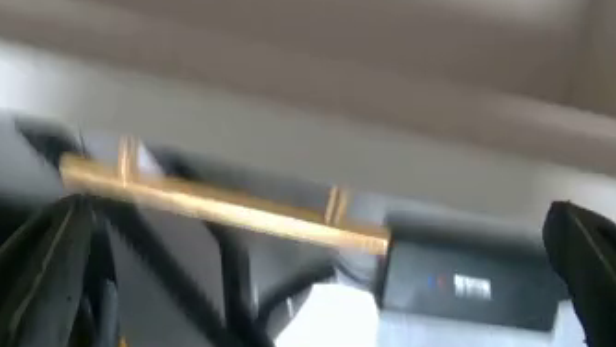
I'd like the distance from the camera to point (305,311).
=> 730 mm
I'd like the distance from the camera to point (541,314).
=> 713 mm
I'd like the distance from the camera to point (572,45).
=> 334 mm
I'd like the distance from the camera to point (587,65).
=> 323 mm
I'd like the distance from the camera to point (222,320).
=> 503 mm
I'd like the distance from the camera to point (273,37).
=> 325 mm
